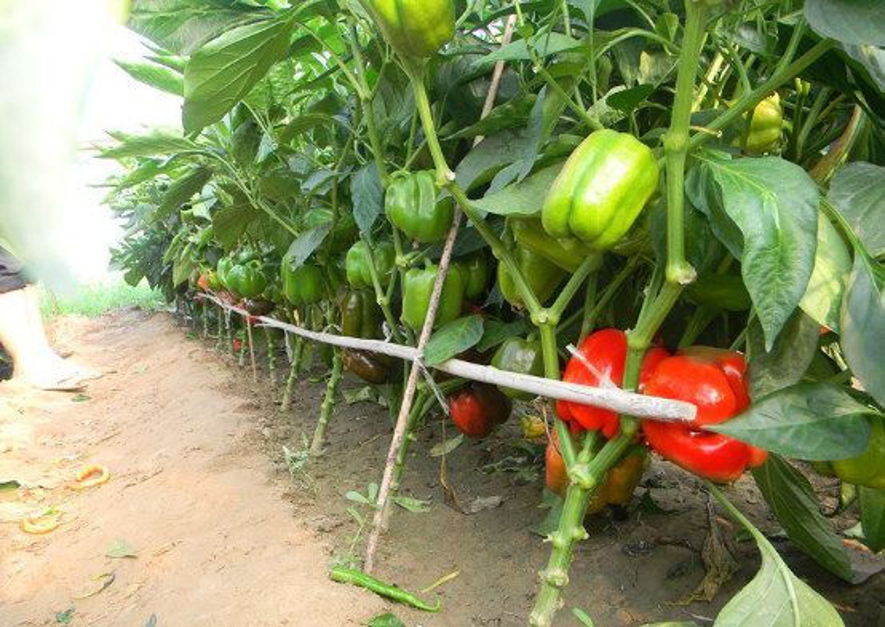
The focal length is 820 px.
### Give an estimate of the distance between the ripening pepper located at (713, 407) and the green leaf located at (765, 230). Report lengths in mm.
139 mm.

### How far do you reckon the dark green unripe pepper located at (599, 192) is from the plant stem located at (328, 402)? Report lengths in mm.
792 mm.

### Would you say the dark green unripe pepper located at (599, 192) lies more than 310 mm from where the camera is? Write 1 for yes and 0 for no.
1

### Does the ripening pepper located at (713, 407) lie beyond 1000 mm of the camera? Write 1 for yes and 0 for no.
0

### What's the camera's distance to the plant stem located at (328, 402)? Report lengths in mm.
1252 mm.

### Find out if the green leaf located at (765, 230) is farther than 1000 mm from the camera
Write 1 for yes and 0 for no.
0

